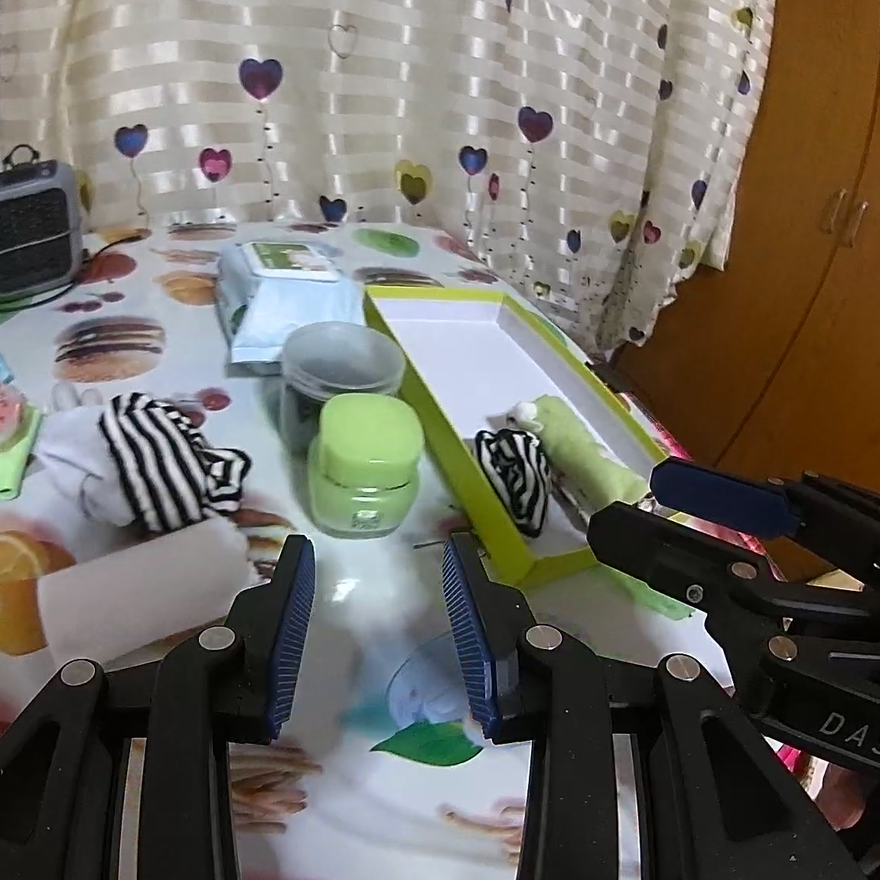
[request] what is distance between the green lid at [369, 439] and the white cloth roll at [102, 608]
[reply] Best guess: 13.9 cm.
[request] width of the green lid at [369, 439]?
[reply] That'd be about 4.8 cm.
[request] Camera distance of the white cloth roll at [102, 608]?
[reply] About 16.0 cm from the camera.
